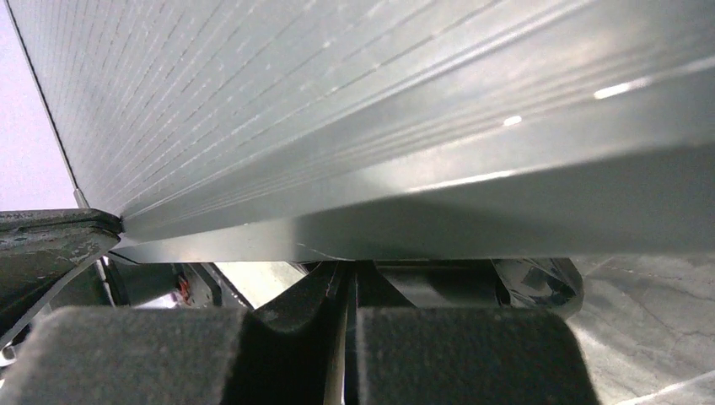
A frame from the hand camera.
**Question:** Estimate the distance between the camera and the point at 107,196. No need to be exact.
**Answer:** 15 centimetres

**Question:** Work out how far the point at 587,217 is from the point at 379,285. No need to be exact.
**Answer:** 7 centimetres

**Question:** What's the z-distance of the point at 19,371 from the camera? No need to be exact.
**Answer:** 3 centimetres

